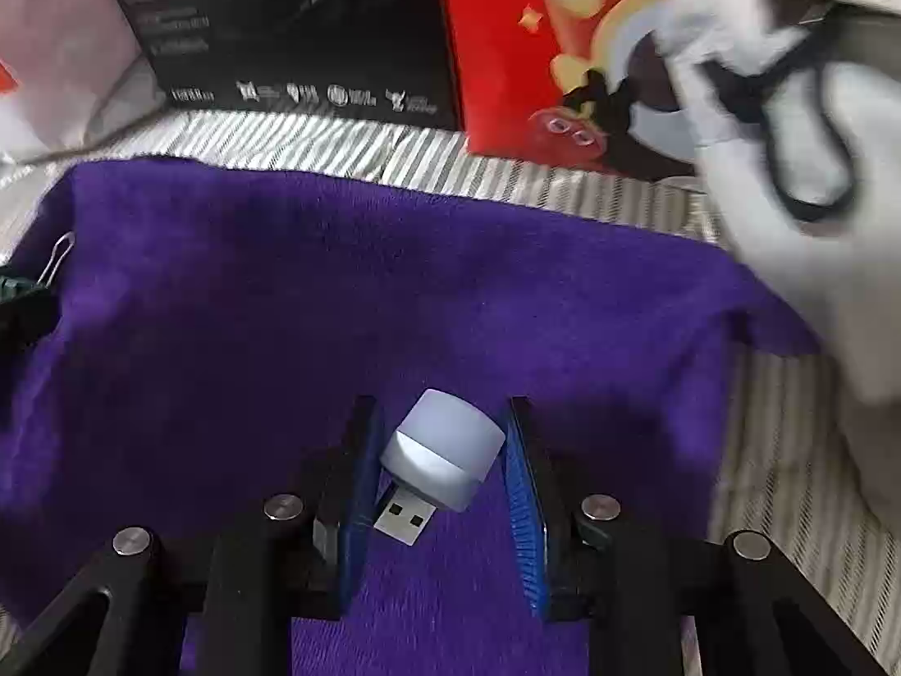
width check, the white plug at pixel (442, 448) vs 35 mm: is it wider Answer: No
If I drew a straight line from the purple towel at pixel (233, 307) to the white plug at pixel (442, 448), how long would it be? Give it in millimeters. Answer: 135
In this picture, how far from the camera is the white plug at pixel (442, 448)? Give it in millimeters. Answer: 102
